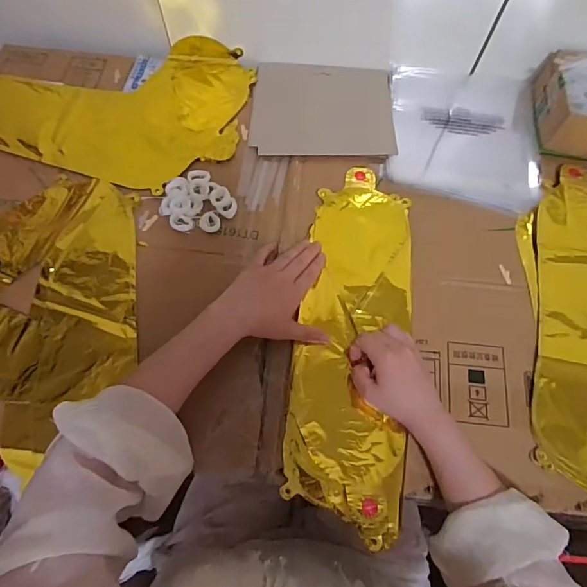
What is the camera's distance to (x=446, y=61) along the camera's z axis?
2.156 ft

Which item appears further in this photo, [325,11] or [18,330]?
[325,11]

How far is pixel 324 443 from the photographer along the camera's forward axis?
0.45 metres

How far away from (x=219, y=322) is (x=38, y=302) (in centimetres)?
24.5

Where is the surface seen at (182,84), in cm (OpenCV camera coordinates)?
(-17.0, -31.8, 64.6)

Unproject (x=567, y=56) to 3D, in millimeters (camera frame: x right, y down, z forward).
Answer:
(389, -336, 603)

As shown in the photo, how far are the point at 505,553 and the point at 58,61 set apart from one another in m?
0.85

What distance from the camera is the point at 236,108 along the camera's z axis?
62.6cm

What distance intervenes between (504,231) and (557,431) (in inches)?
9.94

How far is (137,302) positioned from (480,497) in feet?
1.38

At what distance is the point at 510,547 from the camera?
36.9 centimetres

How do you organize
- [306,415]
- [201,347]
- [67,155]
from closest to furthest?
[201,347] < [306,415] < [67,155]

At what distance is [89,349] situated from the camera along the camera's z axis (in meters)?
0.48

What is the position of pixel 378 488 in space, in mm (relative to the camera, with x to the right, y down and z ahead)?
(87, 198, 432)

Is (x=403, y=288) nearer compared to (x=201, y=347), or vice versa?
(x=201, y=347)

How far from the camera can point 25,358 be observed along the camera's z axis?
47.9 centimetres

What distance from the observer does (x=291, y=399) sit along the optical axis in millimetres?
474

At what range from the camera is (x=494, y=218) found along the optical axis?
0.57 meters

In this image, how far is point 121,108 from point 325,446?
0.54 meters

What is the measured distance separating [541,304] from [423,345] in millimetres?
161

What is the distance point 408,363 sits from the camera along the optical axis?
44.5 cm

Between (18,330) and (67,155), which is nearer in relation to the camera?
(18,330)

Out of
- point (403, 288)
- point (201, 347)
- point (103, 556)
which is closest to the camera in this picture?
point (103, 556)
